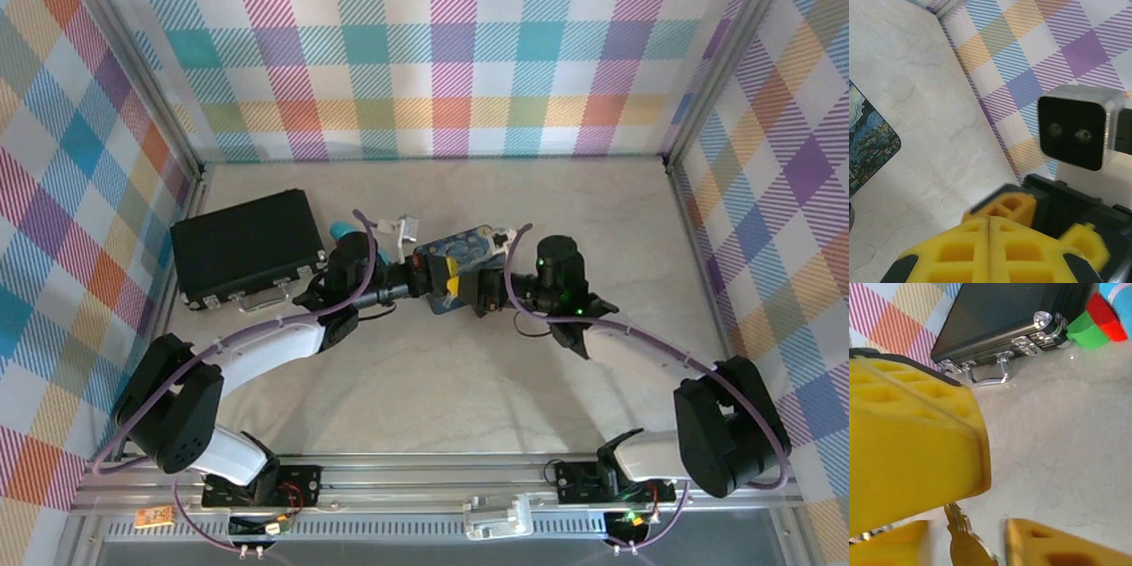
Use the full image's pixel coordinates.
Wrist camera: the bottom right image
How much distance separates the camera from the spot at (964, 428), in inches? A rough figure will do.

Roughly 3 inches from the viewpoint.

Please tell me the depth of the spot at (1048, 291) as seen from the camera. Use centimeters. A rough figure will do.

Maybe 39 centimeters.

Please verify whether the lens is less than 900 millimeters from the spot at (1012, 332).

Yes

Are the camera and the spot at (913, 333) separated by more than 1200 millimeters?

No

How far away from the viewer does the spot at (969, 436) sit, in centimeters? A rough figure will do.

I'd say 7 centimeters.

